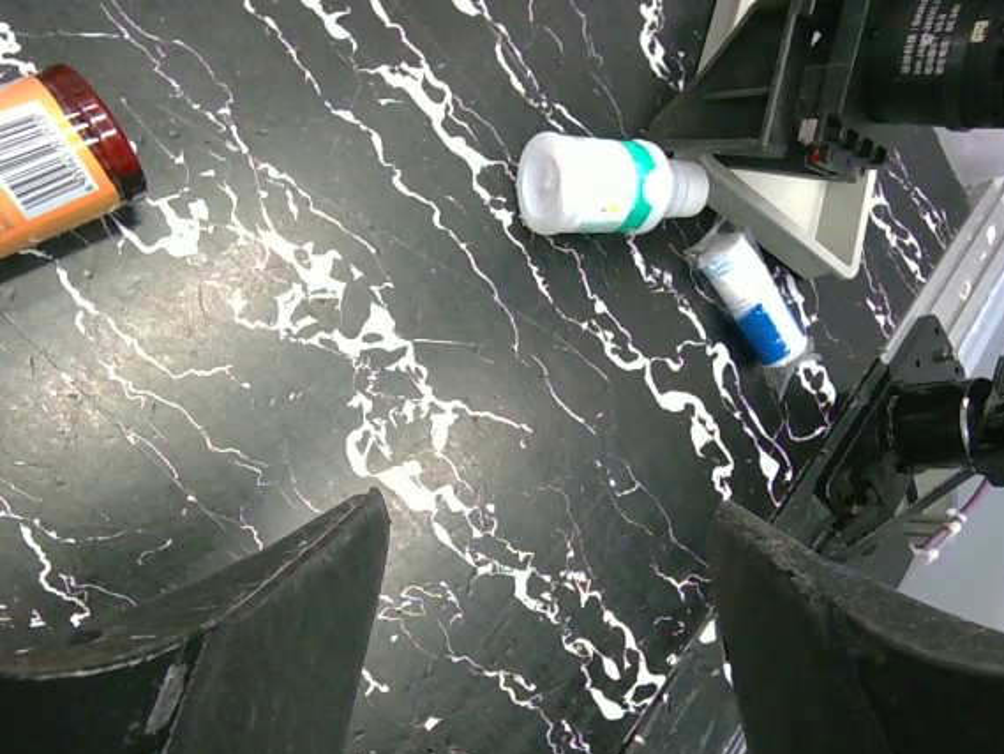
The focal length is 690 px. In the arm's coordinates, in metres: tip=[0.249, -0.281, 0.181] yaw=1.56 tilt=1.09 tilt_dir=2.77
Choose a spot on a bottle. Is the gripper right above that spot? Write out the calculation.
Bottle: pixel (577, 184)
Where the gripper would land: (325, 507)
Gap right in the image ≈ 0.095 m
Gap up in the image ≈ 0.146 m
Image right, in the arm's axes = (cos(yaw), sin(yaw)) = (cos(1.56), sin(1.56)) = (0.011, 1.000)
Image up, in the arm's axes = (-sin(yaw), cos(yaw)) = (-1.000, 0.011)
Move = gap right · image right + gap up · image up = 0.095 · (0.011, 1.000) + 0.146 · (-1.000, 0.011) = (-0.145, 0.097) m
Target = tip + move = (0.249, -0.281) + (-0.145, 0.097) = (0.104, -0.184) m
Distance to move = √((-0.145)² + 0.097²) = 0.174 m
Lined up (within 0.02 m)? 0.174 ≥ 0.02, so no
